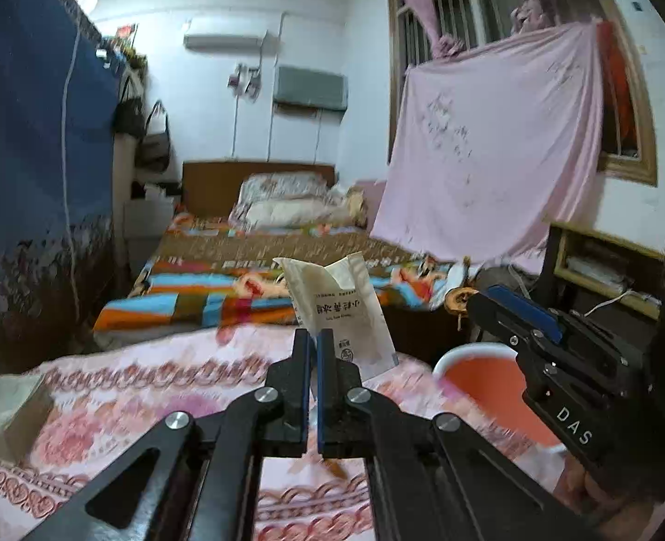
Q1. Give the pixel coordinates of a floral bedspread. It may not be in the frame, in which case answer 'can't see it'.
A1. (141, 390)

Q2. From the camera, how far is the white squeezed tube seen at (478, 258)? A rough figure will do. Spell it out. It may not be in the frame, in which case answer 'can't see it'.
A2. can't see it

Q3. Locate a pink sheet with one point. It may not be in the frame, in which case answer 'can't see it'.
A3. (494, 167)

Q4. How far off is pixel (278, 328) from whoever took this picture? A rough figure will do. Spell it out.
A4. Thirty-six centimetres.

Q5. Can you tell how far pixel (297, 254) is from the camera? A rough figure will do. Spell it out.
A5. One hundred thirty-four centimetres.

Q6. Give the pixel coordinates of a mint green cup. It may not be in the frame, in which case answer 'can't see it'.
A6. can't see it

